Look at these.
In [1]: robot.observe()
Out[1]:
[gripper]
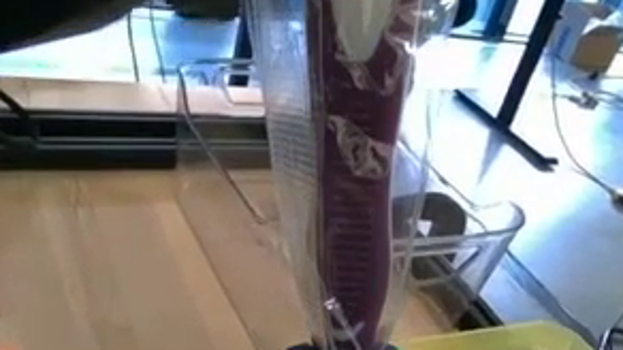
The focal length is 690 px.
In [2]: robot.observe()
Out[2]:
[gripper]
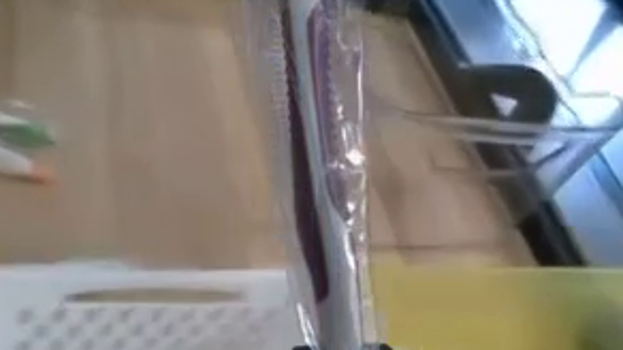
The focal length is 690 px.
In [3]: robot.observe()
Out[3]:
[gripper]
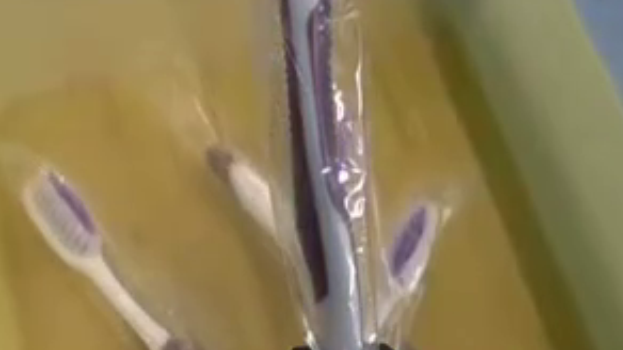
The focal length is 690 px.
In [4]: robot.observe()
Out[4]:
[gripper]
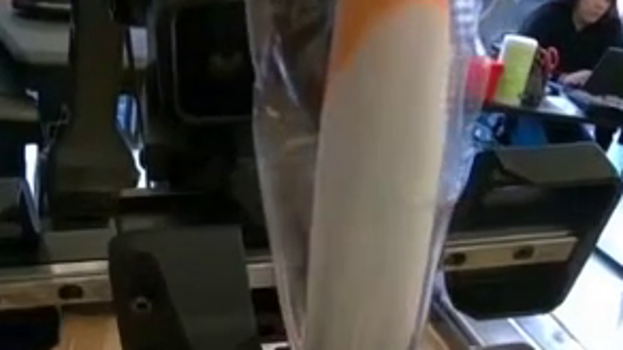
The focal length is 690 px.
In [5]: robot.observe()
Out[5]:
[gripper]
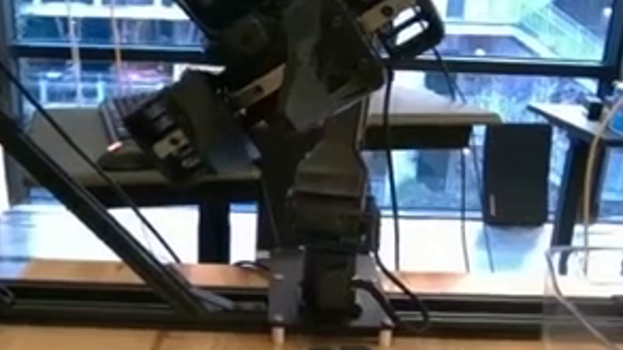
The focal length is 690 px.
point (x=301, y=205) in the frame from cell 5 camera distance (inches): 26.0
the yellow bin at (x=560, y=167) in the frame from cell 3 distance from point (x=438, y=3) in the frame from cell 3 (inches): 3.3
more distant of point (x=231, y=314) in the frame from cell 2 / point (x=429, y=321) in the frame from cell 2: point (x=429, y=321) in the frame from cell 2
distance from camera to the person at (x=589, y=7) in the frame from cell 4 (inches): 110.5
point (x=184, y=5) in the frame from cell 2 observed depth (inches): 20.0
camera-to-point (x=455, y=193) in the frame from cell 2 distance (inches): 17.7
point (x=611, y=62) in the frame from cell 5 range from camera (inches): 147.6
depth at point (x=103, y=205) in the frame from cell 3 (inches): 8.7
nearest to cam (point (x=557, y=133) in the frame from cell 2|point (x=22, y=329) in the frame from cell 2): point (x=22, y=329) in the frame from cell 2
